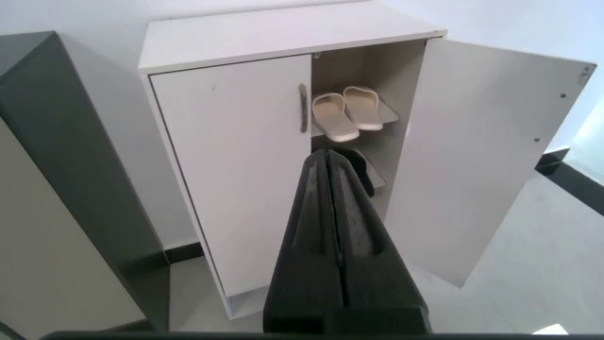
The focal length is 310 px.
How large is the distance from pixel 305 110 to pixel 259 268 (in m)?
0.412

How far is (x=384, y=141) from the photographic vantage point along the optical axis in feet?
2.366

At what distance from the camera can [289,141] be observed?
0.531m

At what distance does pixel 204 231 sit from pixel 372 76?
0.498 meters

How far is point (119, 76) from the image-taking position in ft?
2.065

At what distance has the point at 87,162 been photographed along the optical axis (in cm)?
57.0

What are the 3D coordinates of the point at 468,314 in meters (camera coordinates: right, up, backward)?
(0.469, -0.388, -0.872)

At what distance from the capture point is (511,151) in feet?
1.703

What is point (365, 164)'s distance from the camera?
0.789 m

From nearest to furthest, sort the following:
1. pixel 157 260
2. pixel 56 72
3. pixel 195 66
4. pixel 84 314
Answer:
pixel 195 66
pixel 56 72
pixel 84 314
pixel 157 260

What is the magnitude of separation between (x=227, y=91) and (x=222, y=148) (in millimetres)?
98

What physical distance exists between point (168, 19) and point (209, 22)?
0.298ft

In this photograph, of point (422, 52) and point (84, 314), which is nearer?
point (422, 52)

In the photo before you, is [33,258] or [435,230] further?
[435,230]

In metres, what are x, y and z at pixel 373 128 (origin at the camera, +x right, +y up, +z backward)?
(0.142, 0.087, -0.608)

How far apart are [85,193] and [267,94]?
14.19 inches

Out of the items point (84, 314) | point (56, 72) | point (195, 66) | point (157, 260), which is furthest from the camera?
point (157, 260)

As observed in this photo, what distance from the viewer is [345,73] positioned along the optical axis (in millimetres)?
766

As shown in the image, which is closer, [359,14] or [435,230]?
[359,14]

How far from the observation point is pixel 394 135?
66.9cm

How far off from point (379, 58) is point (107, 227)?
2.112ft

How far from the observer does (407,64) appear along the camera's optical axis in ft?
1.900

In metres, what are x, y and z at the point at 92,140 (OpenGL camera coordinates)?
(-0.399, 0.065, -0.610)
